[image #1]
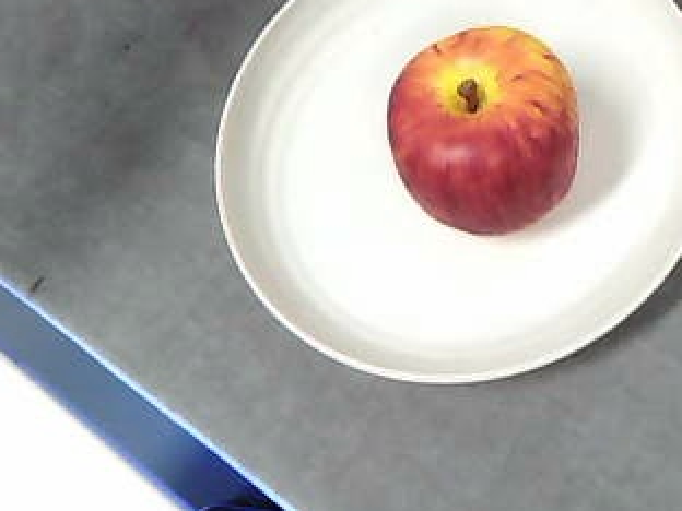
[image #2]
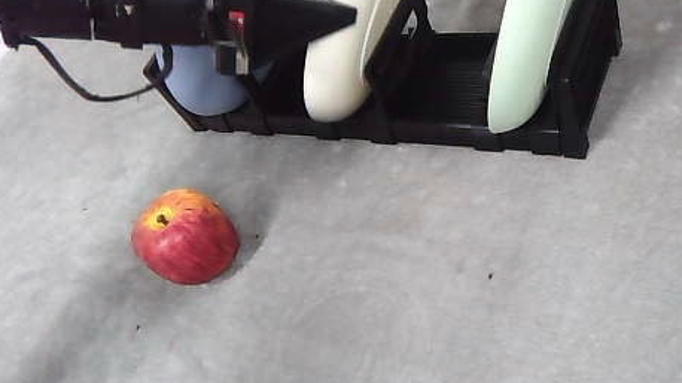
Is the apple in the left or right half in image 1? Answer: right
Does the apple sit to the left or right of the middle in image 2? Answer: left
